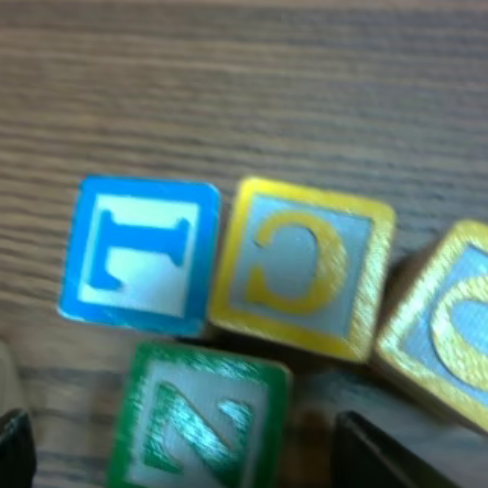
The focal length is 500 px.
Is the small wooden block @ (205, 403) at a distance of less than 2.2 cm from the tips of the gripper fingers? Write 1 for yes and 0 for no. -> 1
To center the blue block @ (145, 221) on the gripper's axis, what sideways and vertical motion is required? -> 0.7 cm to the left, 3.6 cm up
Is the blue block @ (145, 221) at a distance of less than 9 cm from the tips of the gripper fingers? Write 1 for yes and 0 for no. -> 1
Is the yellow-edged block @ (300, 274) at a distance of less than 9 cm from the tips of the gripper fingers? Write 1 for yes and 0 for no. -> 1
